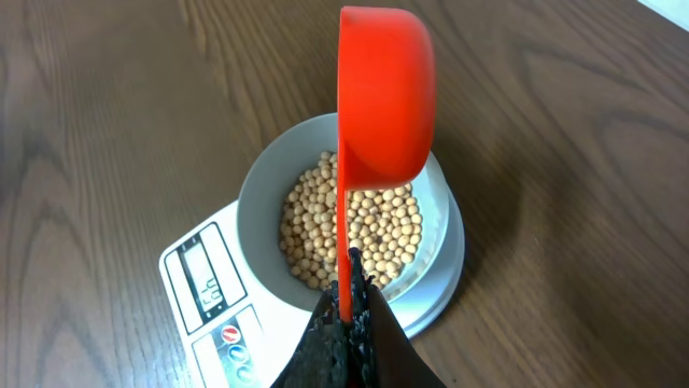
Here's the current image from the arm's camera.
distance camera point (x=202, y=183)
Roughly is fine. 0.32 metres
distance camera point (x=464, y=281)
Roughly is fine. 0.24 metres
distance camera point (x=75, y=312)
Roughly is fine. 0.30 metres
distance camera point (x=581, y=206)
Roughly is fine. 0.25 metres
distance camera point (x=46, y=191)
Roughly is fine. 0.35 metres
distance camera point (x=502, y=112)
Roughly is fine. 0.28 metres
